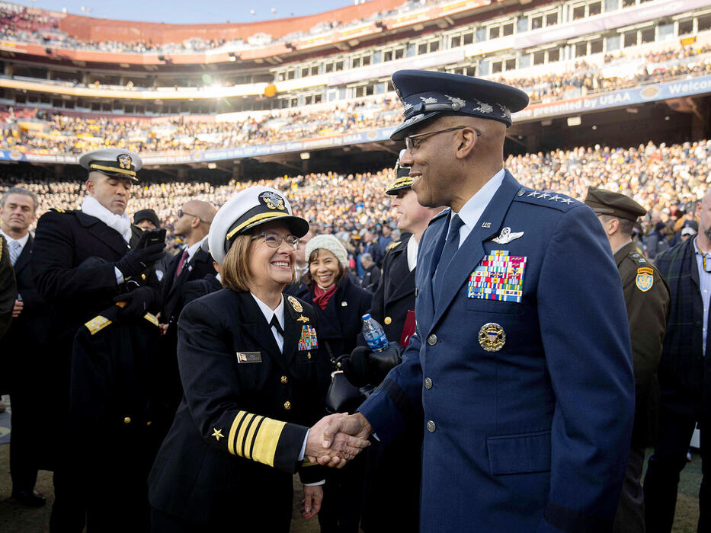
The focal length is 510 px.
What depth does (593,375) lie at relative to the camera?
1412mm

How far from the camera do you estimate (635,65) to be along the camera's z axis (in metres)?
23.6

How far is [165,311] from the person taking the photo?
4482 mm

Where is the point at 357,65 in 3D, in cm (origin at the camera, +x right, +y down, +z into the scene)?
(10, -1430, 3628)

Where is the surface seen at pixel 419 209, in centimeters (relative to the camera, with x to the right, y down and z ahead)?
(42, -37, 336)

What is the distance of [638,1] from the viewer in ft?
82.4

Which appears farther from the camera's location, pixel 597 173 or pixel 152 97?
pixel 152 97

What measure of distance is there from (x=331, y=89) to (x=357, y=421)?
122 ft

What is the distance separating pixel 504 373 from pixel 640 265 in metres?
2.14

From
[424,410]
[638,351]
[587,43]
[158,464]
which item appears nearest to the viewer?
[424,410]

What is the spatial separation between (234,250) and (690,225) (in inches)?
330

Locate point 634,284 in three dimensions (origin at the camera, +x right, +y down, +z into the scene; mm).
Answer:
(1719, 110, 3127)

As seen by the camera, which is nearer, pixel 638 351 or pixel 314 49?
pixel 638 351

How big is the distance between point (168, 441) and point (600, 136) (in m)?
27.0

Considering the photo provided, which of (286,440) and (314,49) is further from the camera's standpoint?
(314,49)

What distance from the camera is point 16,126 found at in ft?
128

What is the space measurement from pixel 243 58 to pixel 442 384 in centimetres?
4317

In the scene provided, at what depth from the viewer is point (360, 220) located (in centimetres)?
2098

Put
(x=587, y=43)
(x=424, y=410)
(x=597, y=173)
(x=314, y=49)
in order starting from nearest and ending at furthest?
(x=424, y=410) < (x=597, y=173) < (x=587, y=43) < (x=314, y=49)

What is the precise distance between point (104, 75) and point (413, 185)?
164ft

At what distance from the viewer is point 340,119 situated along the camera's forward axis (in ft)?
108

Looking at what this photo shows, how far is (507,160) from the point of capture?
76.1 ft

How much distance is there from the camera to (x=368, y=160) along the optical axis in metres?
33.1
